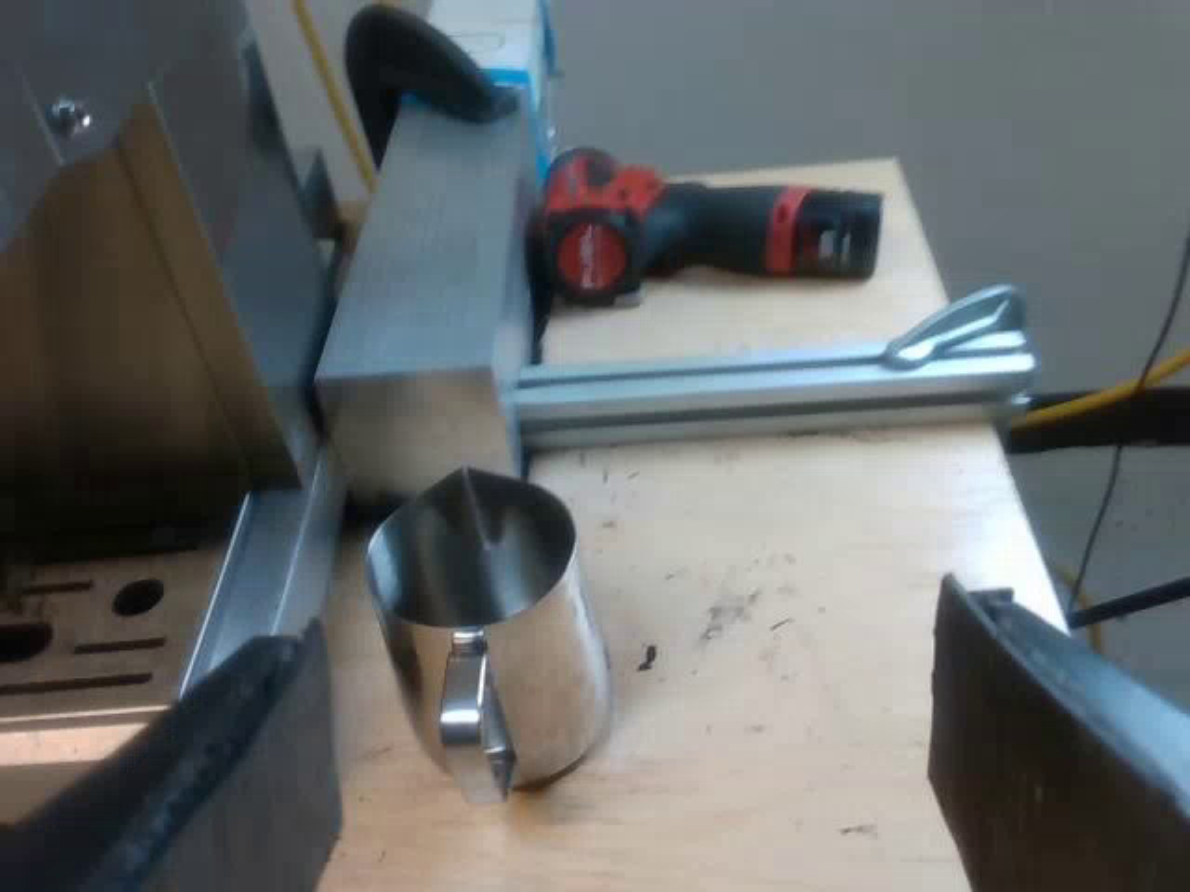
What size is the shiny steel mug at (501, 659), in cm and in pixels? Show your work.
Actual span ≈ 11.4 cm
Edges: (448, 477), (538, 782)
Span in the image = √((538 − 448)² + (782 − 477)²) = 318 px
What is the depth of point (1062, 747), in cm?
8.7
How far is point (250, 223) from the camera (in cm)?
44.8
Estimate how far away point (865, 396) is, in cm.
53.5
